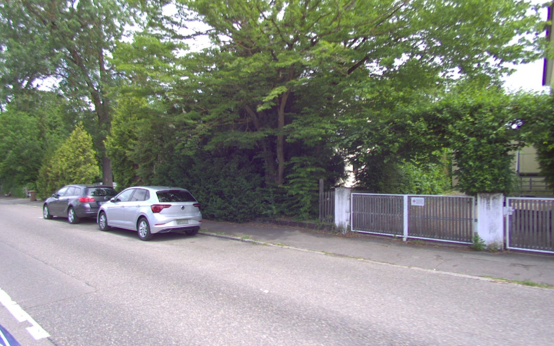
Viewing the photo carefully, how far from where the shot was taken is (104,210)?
9.81 m

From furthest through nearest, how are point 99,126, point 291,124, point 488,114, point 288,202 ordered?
point 99,126
point 291,124
point 288,202
point 488,114

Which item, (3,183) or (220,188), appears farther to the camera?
(3,183)

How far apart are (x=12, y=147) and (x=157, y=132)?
105 ft

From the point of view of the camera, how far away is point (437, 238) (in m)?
8.41

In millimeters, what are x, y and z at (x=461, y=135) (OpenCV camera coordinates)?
(4014, -801, 7304)

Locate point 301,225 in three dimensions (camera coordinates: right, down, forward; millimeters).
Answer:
(755, 1606, 10225)

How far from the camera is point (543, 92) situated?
22.1 feet

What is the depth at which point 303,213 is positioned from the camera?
1066 cm

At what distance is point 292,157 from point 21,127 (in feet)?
119

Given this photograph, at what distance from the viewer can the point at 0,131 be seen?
109 feet

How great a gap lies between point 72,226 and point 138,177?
213 inches

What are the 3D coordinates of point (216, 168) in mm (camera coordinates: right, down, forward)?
(-2249, -144, 11921)

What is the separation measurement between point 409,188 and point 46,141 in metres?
37.8

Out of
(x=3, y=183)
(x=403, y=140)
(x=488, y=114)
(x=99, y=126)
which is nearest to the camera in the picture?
(x=488, y=114)

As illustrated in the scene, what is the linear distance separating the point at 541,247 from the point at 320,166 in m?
5.47

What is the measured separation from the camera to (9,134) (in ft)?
108

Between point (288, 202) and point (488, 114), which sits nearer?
point (488, 114)

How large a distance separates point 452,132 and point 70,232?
36.3ft

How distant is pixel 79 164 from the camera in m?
22.1

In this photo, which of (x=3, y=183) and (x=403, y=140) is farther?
(x=3, y=183)

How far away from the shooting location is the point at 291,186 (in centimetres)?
1065

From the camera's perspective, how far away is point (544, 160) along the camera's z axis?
29.4ft
